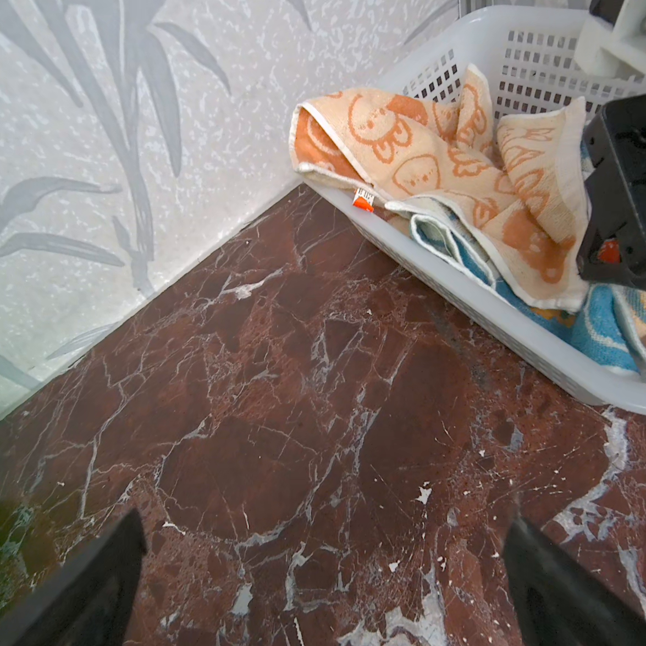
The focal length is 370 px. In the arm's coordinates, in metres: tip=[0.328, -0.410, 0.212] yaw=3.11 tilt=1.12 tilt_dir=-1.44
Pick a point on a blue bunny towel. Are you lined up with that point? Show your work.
Blue bunny towel: at (602, 331)
Where the gripper would land if lowered vertically: (417, 588)
Offset right in the image ≈ 0.129 m
Offset up in the image ≈ 0.102 m
Image right, in the arm's axes = (cos(yaw), sin(yaw)) = (cos(3.11), sin(3.11)) = (-1.000, 0.032)
Image up, in the arm's axes = (-sin(yaw), cos(yaw)) = (-0.032, -1.000)
Move = offset right × image right + offset up × image up = 0.129 × (-1.000, 0.032) + 0.102 × (-0.032, -1.000) = (-0.132, -0.098) m
Target = tip + move = (0.328, -0.410) + (-0.132, -0.098) = (0.196, -0.508) m
Length of the move = √((-0.132)² + (-0.098)²) = 0.164 m
Lined up (within 0.02 m)? 0.164 ≥ 0.02, so no
